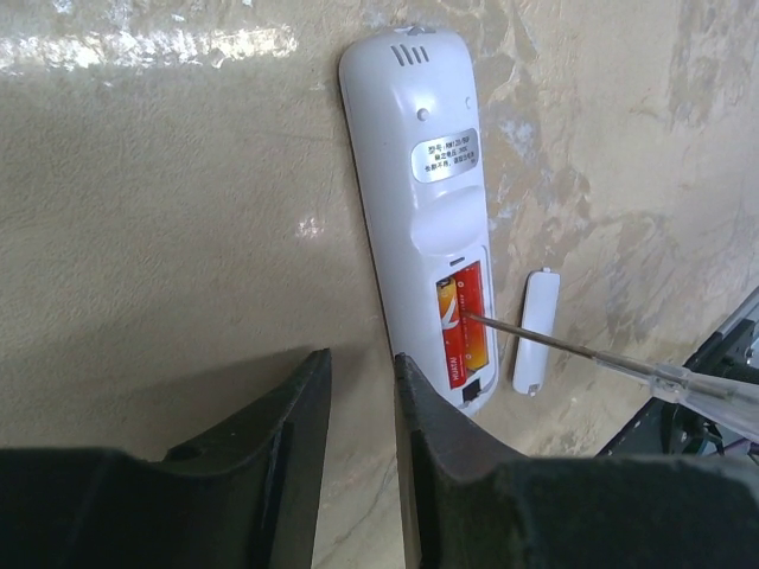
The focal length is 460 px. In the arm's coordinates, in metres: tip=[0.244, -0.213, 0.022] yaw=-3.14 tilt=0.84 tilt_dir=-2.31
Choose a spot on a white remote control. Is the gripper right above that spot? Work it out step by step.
White remote control: at (415, 178)
Where the gripper would land: (339, 351)
Error right in the picture ≈ 0.013 m
Error up in the picture ≈ 0.059 m
Picture right, in the arm's axes = (cos(yaw), sin(yaw)) = (cos(-3.14), sin(-3.14)) = (-1.000, -0.002)
Picture up, in the arm's axes = (-sin(yaw), cos(yaw)) = (0.002, -1.000)
Move = error right × picture right + error up × picture up = 0.013 × (-1.000, -0.002) + 0.059 × (0.002, -1.000) = (-0.013, -0.059) m
Goal = tip + move = (0.244, -0.213) + (-0.013, -0.059) = (0.231, -0.272) m
Length of the move = √((-0.013)² + (-0.059)²) = 0.060 m
Lined up (within 0.02 m)? 0.060 ≥ 0.02, so no
